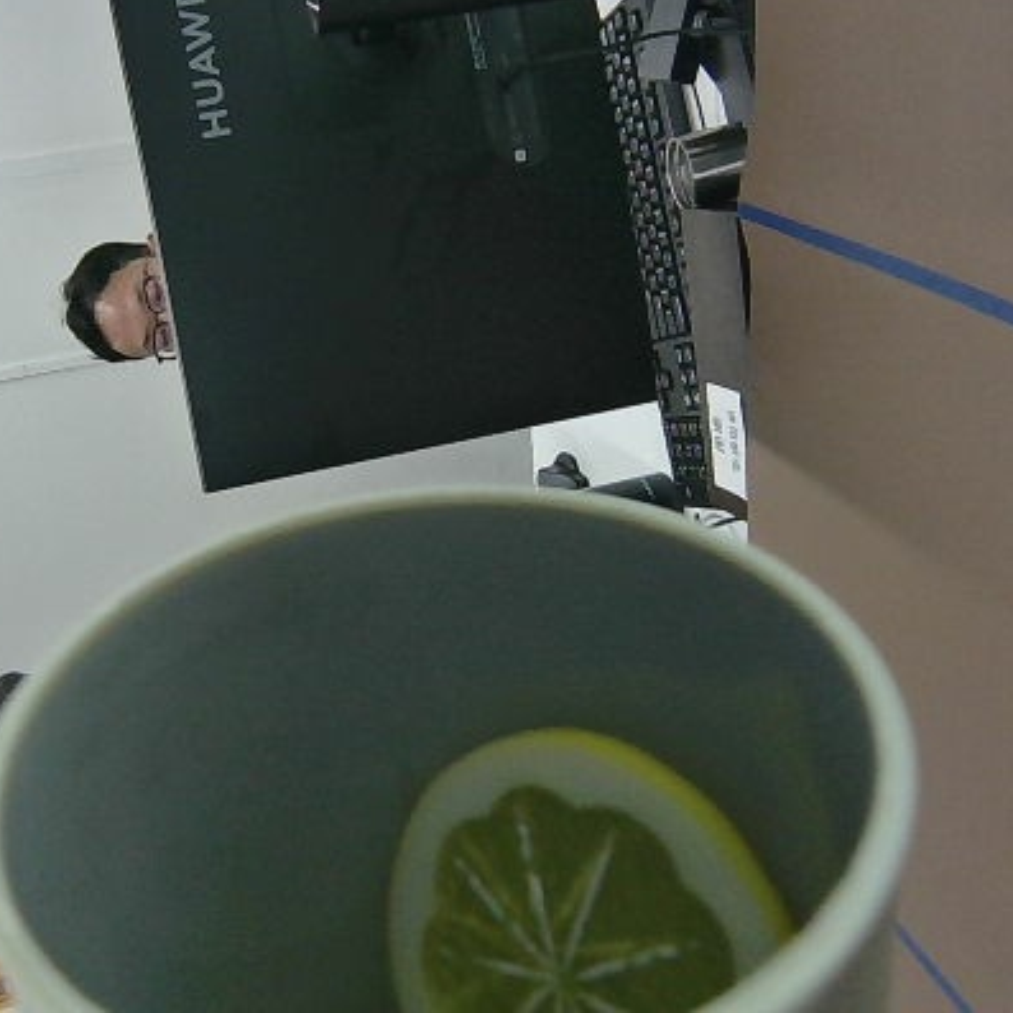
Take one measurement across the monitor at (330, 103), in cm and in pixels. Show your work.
True size ~ 31.2 cm
Edges: (138, 141), (594, 53)
Apparent size = sqrt((594 - 138)**2 + (141 - 53)**2) = 464 px
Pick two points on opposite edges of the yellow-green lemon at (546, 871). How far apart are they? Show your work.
True size ~ 4.7 cm
Edges: (391, 871), (766, 871)
Apparent size = 766 - 391 = 375 px
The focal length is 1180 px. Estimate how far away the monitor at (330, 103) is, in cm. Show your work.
Depth = focal length * true size / apparent size = 1180 * 31.2 / 464 = 79.3 cm
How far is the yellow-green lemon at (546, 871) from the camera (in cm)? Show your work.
Depth = focal length * true size / apparent size = 1180 * 4.7 / 375 = 14.8 cm
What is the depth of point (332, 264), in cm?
75.3
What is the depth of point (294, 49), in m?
0.752
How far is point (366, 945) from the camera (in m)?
0.156
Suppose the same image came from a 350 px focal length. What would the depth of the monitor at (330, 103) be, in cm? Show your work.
Depth = focal length * true size / apparent size = 350 * 31.2 / 464 = 23.5 cm
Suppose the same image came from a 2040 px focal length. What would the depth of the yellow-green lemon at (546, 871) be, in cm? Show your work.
Depth = focal length * true size / apparent size = 2040 * 4.7 / 375 = 25.6 cm
